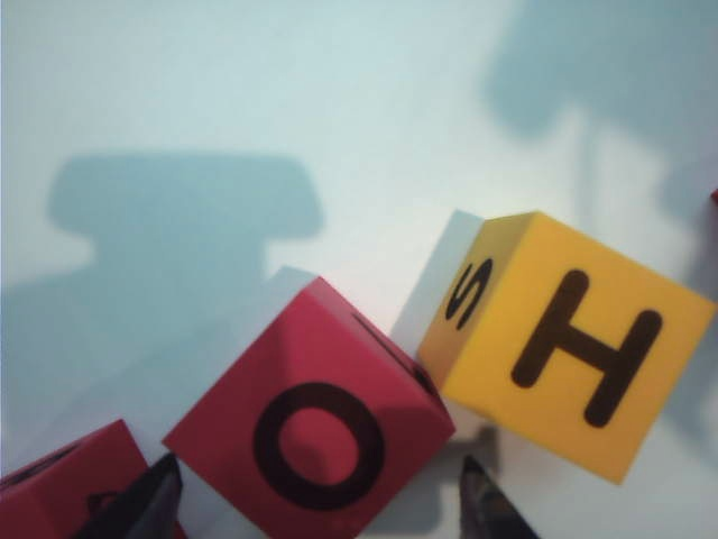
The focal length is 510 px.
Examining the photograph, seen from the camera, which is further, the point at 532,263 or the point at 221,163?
the point at 221,163

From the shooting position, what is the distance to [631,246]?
172mm

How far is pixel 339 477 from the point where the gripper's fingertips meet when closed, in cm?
3.1

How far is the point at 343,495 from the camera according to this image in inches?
4.88

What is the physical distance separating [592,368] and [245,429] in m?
0.09

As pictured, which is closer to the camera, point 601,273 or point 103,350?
point 601,273

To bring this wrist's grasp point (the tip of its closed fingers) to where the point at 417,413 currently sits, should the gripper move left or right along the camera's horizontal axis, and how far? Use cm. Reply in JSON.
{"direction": "right", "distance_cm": 2.1}

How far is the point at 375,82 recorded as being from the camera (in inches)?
6.65

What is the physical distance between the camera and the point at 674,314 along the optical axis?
12.2 cm

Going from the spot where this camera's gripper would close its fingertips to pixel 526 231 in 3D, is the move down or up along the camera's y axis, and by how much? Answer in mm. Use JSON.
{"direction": "up", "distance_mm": 47}

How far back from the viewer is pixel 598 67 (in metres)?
0.17

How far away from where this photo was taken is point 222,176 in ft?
0.56

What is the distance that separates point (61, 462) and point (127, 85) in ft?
0.38

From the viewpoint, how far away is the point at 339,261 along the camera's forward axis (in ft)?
0.56

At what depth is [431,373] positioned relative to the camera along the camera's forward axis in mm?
140

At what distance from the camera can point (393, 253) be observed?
17.2cm

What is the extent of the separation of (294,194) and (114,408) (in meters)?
0.10

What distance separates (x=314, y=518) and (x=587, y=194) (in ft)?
0.43

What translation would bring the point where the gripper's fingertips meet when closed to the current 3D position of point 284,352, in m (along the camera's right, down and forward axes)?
(-0.011, -0.018, 0.028)

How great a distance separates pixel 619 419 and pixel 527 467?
0.204 feet

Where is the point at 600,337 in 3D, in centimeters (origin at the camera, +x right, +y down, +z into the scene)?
(5.5, 1.6, 12.2)

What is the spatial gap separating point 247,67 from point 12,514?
0.14 metres

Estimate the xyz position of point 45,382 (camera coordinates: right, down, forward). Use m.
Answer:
(-0.110, 0.038, 0.174)

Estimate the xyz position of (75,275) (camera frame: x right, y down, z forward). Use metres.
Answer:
(-0.098, 0.002, 0.172)

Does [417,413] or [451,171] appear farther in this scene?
[451,171]
